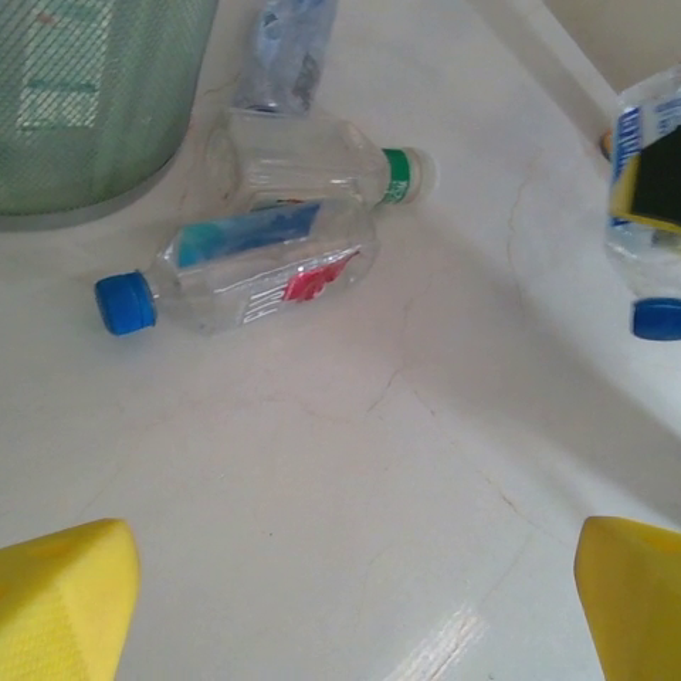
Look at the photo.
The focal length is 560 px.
Hey, is the blue-capped bottle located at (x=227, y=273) at most 550 mm away from the gripper's fingertips if you measure in a straight line?
yes
Looking at the picture, would you say the blue-capped bottle is left or right of the blue cap located at (x=124, y=294)?
right
Please indicate whether the blue label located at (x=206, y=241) is to the left or right of the robot's gripper in the image.
left
